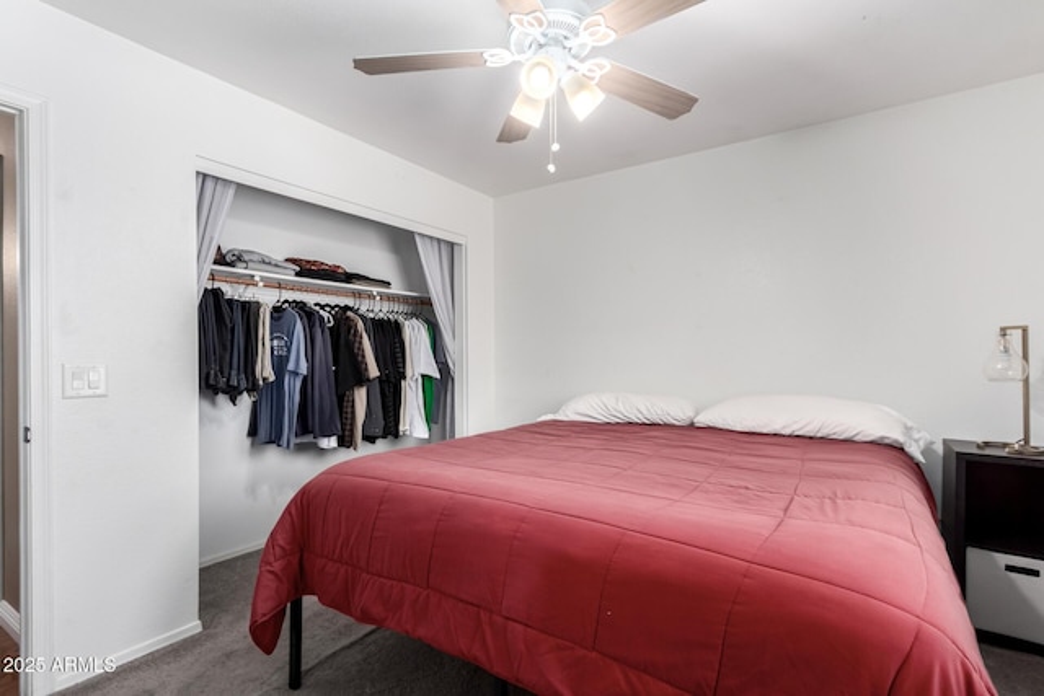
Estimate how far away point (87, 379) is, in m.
1.881
